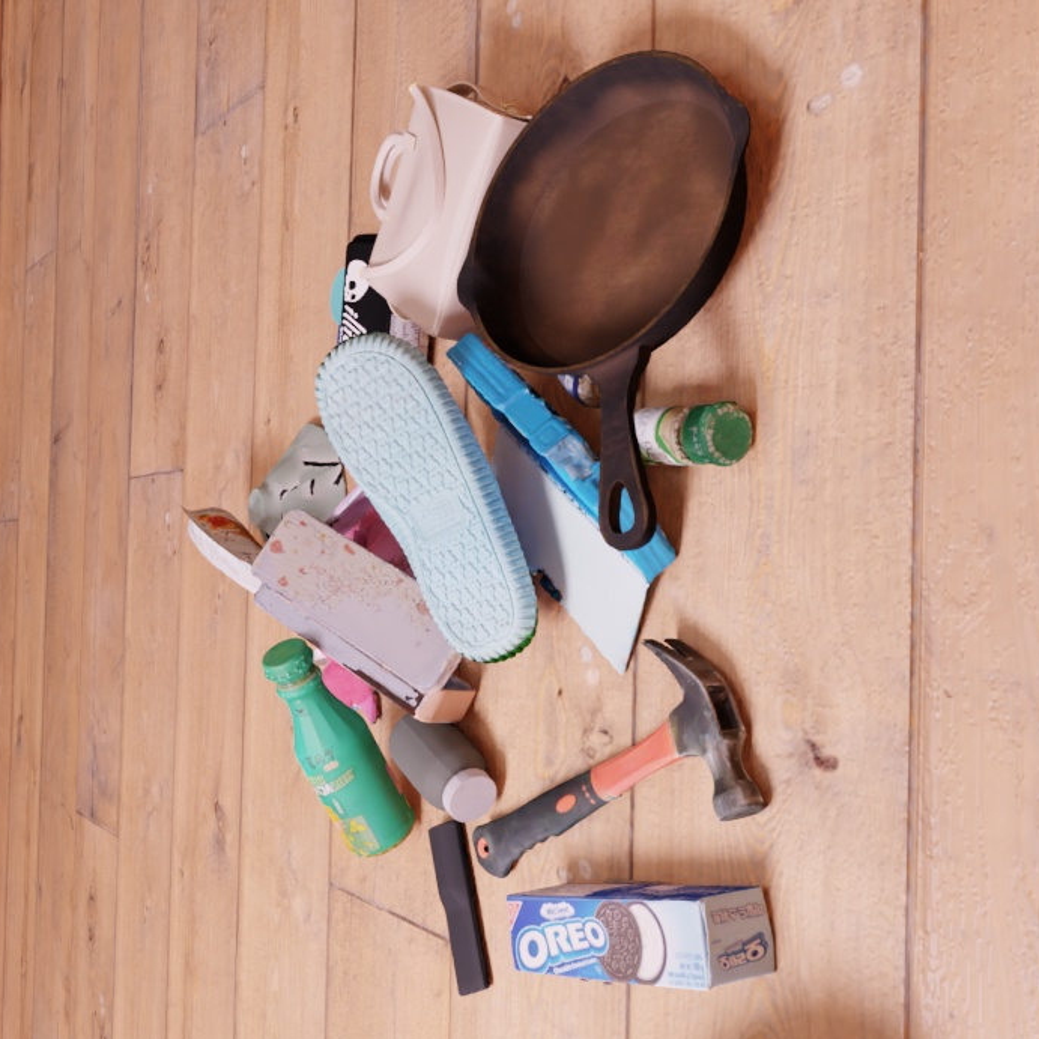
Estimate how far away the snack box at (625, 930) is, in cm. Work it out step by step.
Opposite edges: (509, 937), (774, 937)
Physical size: about 17.8 cm
Size in pixels = 774 - 509 = 265 px
Focal length: about 1380 px
Distance = focal length * physical size / size in pixels = 1380 * 17.8 / 265 = 92.7 cm
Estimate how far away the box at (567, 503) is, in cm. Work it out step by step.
Opposite edges: (447, 353), (646, 594)
Physical size: about 23.2 cm
Size in pixels = sqrt((646 - 447)^2 + (594 - 353)^2) = 313 px
Distance = focal length * physical size / size in pixels = 1380 * 23.2 / 313 = 102.3 cm
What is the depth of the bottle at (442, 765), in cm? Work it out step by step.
Opposite edges: (402, 717), (486, 816)
Physical size: about 10.8 cm
Size in pixels = sqrt((486 - 402)^2 + (816 - 717)^2) = 130 px
Distance = focal length * physical size / size in pixels = 1380 * 10.8 / 130 = 114.6 cm
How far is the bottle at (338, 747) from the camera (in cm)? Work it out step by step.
Opposite edges: (275, 644), (389, 851)
Physical size: about 20.6 cm
Size in pixels = sqrt((389 - 275)^2 + (851 - 644)^2) = 236 px
Distance = focal length * physical size / size in pixels = 1380 * 20.6 / 236 = 120.5 cm
